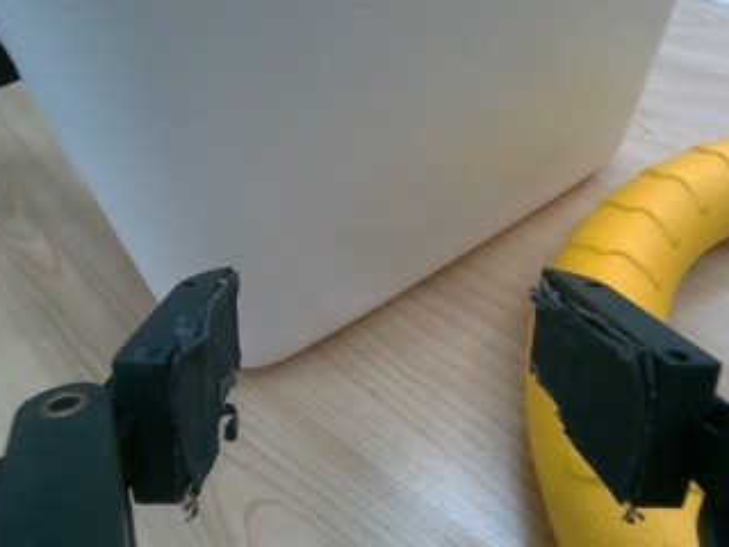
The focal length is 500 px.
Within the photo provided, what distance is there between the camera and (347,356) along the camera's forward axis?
19.7 centimetres

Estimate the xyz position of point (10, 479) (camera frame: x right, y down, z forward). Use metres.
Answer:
(-0.038, 0.022, 0.051)

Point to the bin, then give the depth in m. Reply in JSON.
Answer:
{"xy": [340, 137], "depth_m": 0.141}

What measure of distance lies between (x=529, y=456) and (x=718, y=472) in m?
0.102

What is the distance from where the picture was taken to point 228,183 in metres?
0.129

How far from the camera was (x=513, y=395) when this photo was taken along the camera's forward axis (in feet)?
0.588

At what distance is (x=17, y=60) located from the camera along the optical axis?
4.38 inches

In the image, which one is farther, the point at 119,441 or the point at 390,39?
the point at 390,39

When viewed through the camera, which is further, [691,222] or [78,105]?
[691,222]

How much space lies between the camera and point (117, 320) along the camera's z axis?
0.222 metres

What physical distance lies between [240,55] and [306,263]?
0.070 m

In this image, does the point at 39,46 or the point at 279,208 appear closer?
the point at 39,46

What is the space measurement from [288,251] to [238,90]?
0.178 ft

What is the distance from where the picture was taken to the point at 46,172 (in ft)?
1.053

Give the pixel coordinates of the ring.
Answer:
(702, 215)

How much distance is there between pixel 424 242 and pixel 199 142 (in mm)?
102

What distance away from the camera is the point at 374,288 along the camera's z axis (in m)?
0.193

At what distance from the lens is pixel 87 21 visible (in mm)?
95

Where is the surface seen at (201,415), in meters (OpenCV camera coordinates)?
(-0.026, 0.023, 0.077)
